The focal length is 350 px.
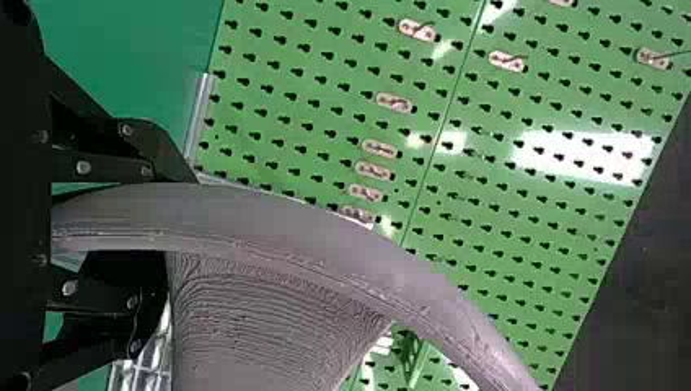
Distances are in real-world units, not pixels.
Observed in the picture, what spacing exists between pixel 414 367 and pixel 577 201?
50.0cm

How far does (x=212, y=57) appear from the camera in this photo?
26.79 inches

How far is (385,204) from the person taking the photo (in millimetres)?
736

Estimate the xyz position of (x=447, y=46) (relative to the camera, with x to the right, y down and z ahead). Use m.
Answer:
(0.202, -0.298, 0.688)

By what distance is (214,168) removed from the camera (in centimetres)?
71.2

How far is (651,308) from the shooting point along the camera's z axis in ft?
3.350

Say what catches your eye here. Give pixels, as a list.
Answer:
- wheel [269, 215]

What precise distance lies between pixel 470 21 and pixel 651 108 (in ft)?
1.397

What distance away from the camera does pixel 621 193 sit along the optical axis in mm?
756

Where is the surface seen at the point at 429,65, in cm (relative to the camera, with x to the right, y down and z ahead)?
(17.0, -26.4, 70.3)

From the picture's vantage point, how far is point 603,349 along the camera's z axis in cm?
103.6

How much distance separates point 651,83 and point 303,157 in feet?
2.403

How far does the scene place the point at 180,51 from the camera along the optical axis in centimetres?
59.5

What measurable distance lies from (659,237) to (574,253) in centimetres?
41.5

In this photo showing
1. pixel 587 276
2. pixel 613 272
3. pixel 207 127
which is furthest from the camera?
pixel 613 272

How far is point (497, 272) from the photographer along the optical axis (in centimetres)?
77.4

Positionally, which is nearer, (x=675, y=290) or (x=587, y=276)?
(x=587, y=276)

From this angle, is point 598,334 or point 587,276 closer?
point 587,276
